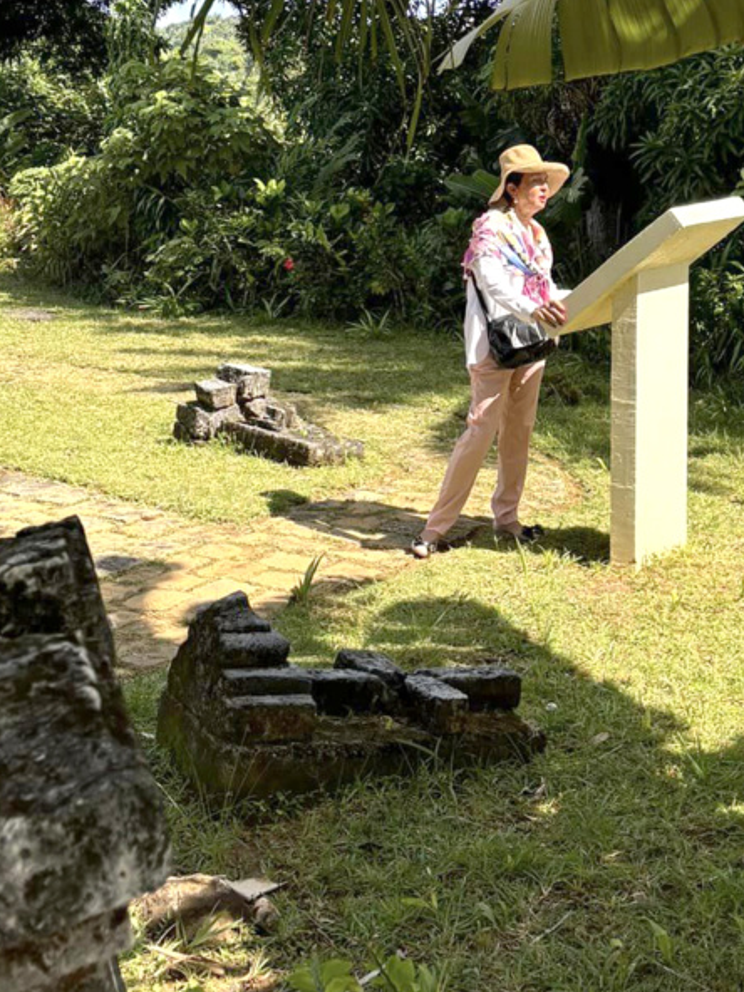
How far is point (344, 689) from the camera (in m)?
4.57
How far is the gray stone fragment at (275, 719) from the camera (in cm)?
428.1
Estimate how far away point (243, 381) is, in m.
9.45
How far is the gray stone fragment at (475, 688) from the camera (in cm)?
467.2
